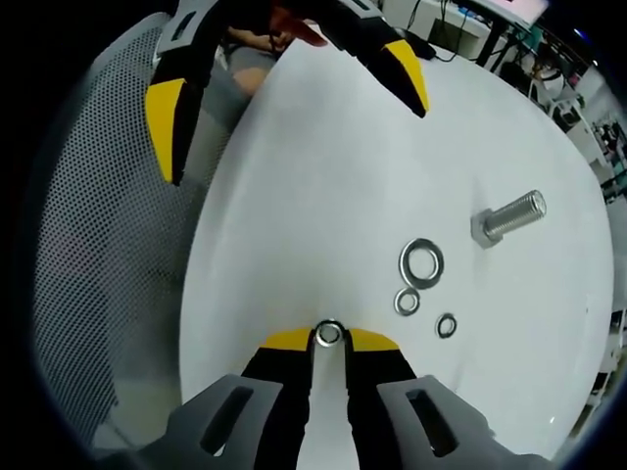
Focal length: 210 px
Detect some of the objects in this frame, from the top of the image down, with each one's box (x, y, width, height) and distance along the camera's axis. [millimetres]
1. metal washer: [399, 238, 45, 52]; 128 mm
2. metal washer: [394, 287, 26, 29]; 128 mm
3. metal washer: [314, 319, 31, 29]; 123 mm

